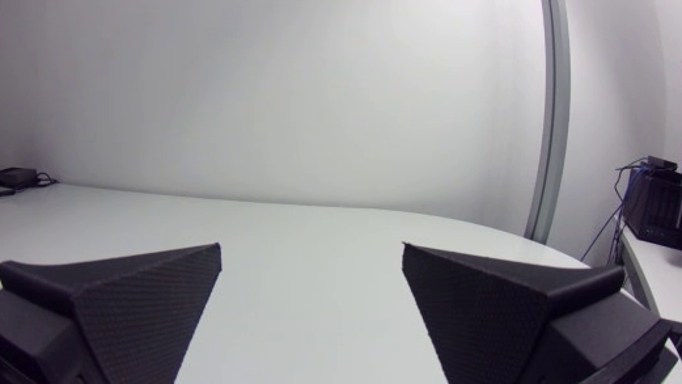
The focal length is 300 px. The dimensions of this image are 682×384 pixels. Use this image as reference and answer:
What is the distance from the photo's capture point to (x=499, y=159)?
81.3 centimetres

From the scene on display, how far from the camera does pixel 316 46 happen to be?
0.696 metres

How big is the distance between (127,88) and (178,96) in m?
0.191

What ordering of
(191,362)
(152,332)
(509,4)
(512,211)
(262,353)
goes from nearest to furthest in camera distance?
(152,332) < (191,362) < (262,353) < (509,4) < (512,211)

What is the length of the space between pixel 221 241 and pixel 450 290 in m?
0.522

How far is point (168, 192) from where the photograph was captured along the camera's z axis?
77.7 centimetres

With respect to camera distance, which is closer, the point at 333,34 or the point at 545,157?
the point at 545,157

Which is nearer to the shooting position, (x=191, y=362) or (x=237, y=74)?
(x=191, y=362)

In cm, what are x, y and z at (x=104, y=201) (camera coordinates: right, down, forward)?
(-66.2, 3.7, 64.5)

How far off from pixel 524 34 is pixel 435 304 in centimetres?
97.6

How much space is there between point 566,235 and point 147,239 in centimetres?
112.6

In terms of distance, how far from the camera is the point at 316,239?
1.917 ft

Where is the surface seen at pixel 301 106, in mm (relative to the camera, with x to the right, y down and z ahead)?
(-99, -218, 738)

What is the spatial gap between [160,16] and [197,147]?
16.33 inches

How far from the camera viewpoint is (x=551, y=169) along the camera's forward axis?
57.2 centimetres

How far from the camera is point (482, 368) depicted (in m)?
0.062

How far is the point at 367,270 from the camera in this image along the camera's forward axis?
0.479 meters

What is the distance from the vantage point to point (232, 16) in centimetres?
65.3

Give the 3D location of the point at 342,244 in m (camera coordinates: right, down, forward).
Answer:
(0.003, 0.101, 0.572)

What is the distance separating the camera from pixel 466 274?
73 mm

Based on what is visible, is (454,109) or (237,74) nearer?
(237,74)

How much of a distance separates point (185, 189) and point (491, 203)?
0.924 meters

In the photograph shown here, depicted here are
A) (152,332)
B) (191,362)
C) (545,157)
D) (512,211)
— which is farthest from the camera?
(512,211)
